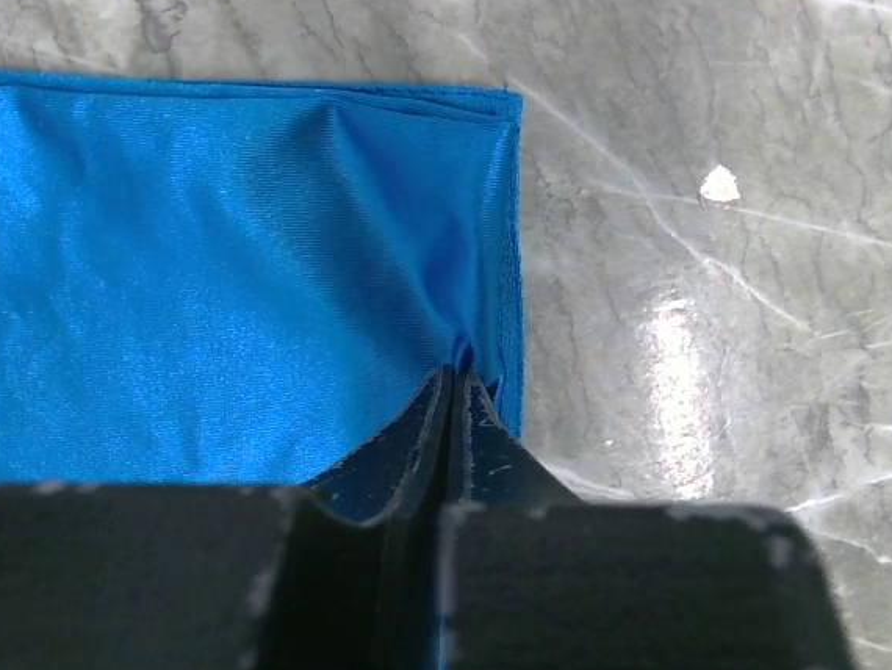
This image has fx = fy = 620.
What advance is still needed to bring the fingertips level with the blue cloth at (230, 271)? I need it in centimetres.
2.0 cm
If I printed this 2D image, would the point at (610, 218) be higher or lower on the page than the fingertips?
Higher
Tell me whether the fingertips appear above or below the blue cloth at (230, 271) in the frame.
Below
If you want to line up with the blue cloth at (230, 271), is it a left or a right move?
Left
